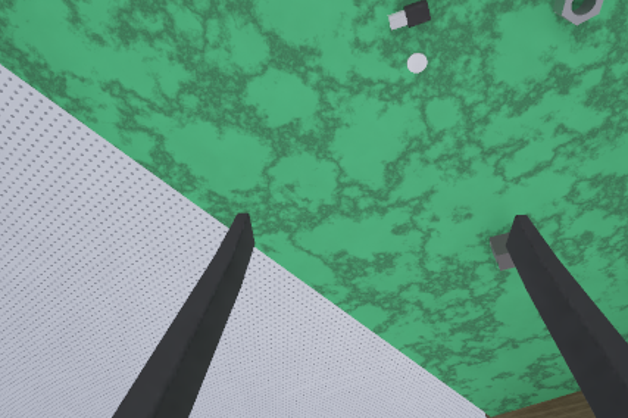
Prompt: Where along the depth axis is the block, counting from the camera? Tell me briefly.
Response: The depth of the block is 47.2 centimeters.

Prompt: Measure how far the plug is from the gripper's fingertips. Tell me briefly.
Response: The gap between the jaw tips and the plug is about 24.0 centimeters.

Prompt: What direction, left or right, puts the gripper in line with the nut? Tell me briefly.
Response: The side of the gripper that the nut is on is the right.

